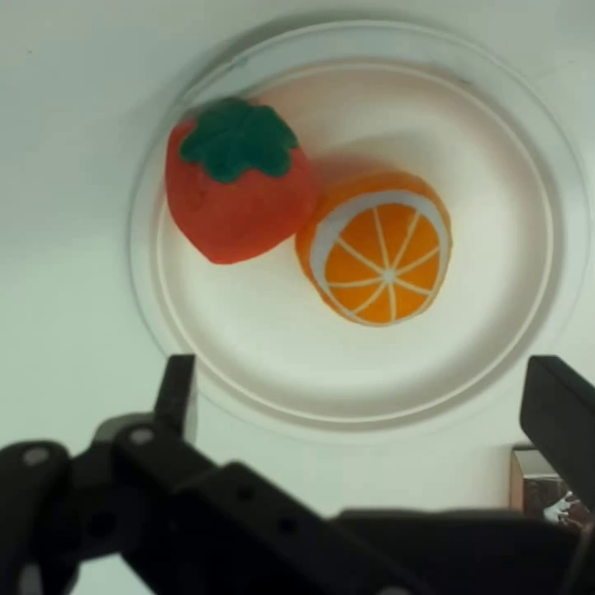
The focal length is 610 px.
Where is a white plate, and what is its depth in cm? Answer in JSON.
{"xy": [389, 93], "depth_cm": 21.7}
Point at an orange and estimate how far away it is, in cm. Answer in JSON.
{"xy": [374, 234], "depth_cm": 20.4}
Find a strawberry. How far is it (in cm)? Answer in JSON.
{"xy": [239, 180], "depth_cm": 19.7}
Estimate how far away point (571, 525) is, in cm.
27.1
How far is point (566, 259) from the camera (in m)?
0.24
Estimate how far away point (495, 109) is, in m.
0.21
